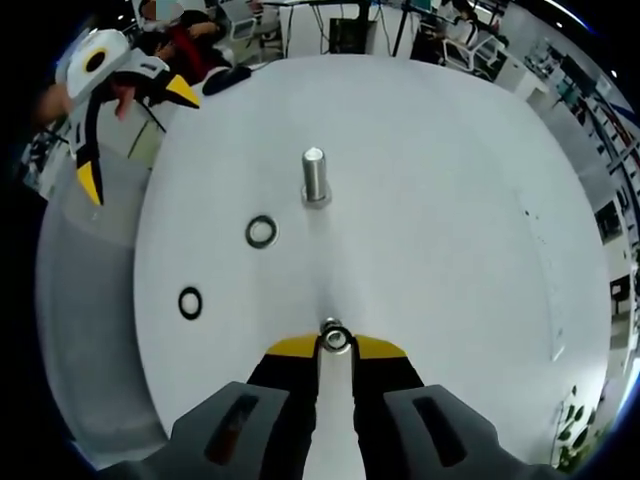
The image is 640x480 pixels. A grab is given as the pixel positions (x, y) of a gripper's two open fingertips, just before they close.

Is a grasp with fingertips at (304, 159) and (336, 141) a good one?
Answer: No

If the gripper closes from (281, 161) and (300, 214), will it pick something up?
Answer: No

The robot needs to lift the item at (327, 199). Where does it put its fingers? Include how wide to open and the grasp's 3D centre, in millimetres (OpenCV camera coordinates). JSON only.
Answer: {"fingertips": [[298, 185], [331, 173]], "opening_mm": 33, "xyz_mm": [-11, -59, 188]}

